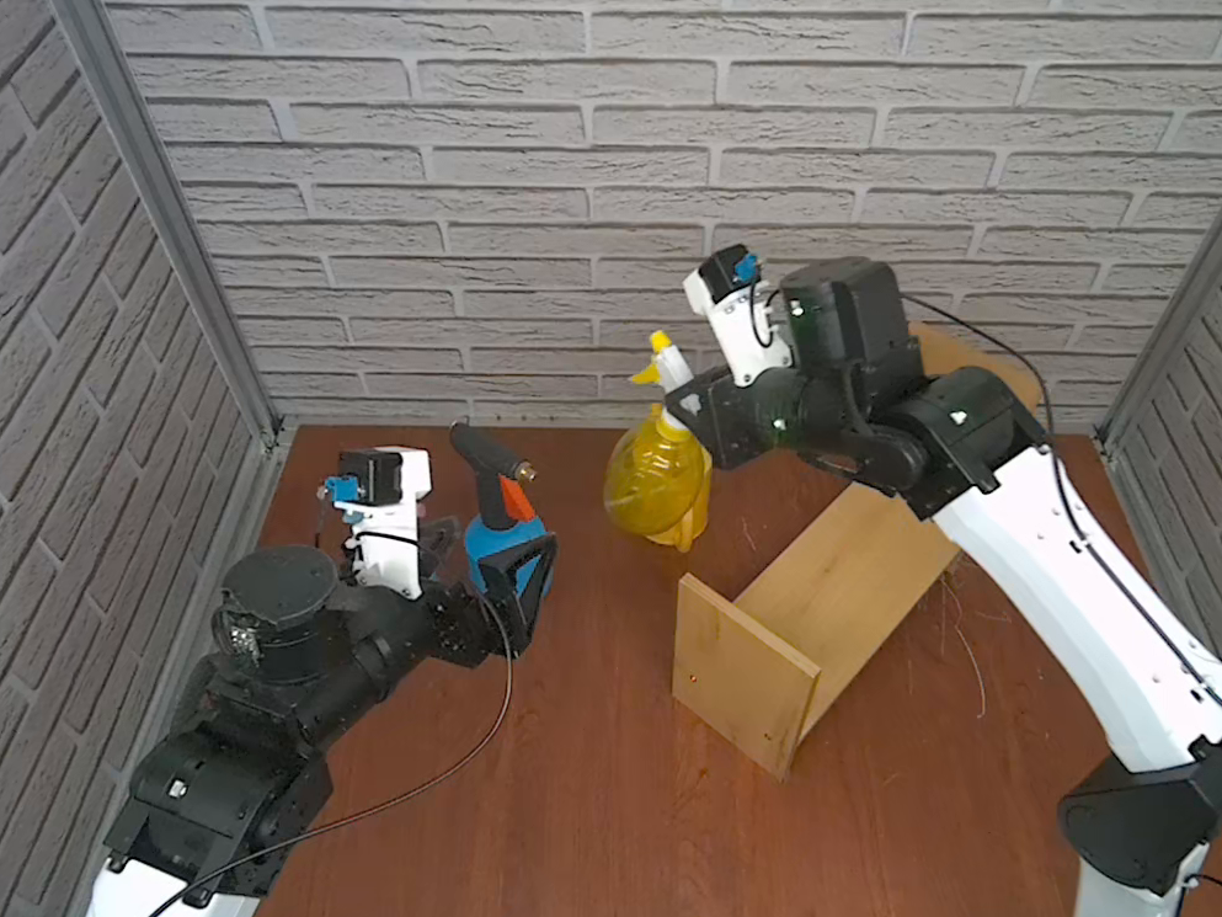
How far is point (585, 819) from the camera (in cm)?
89.1
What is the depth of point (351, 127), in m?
0.943
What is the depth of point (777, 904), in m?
0.842
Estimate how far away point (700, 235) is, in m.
1.045
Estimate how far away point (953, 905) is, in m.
0.842
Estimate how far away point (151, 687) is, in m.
1.009
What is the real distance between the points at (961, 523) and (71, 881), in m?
0.898
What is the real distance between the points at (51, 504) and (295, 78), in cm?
48.1
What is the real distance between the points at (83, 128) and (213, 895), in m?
0.791
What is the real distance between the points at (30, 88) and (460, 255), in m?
0.429
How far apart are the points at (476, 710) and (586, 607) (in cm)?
17.2
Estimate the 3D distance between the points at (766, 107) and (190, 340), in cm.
72.6
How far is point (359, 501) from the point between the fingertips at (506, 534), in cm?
13.8
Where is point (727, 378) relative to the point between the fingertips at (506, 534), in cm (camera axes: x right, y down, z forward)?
15.8, -11.0, -1.8
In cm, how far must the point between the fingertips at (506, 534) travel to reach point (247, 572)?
21.0
